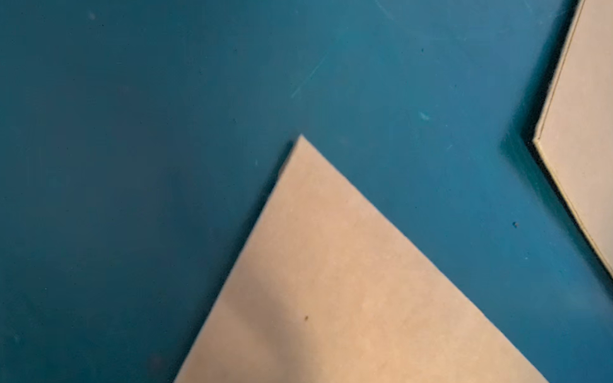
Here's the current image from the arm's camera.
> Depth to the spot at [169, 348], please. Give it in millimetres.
The depth of the spot at [169, 348] is 99 mm.
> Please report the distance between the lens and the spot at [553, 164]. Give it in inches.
The spot at [553, 164] is at a depth of 8.0 in.
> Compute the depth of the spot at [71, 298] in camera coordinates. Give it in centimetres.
The spot at [71, 298] is at a depth of 8.7 cm.
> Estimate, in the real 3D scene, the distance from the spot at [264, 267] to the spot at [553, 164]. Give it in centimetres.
The Euclidean distance from the spot at [264, 267] to the spot at [553, 164] measures 14.7 cm.
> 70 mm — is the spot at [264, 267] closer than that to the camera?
No.
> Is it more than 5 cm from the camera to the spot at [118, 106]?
Yes.
